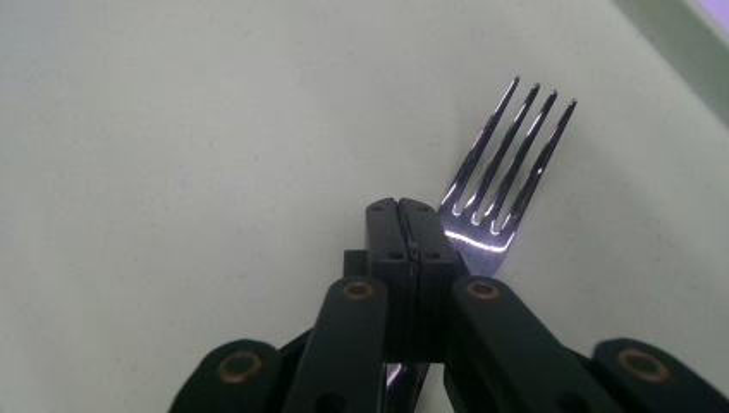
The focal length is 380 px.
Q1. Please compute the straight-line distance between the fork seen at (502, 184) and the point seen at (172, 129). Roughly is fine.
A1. 0.12 metres

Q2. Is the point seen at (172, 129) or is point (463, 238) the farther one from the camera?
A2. the point seen at (172, 129)

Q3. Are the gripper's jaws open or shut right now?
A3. The gripper's jaws are shut, with the two tips pressed together.

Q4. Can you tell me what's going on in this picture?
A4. A black robotic gripper is positioned over a shiny metal fork lying on a pale, lightly speckled surface.

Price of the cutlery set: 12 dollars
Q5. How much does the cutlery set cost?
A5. 12 dollars

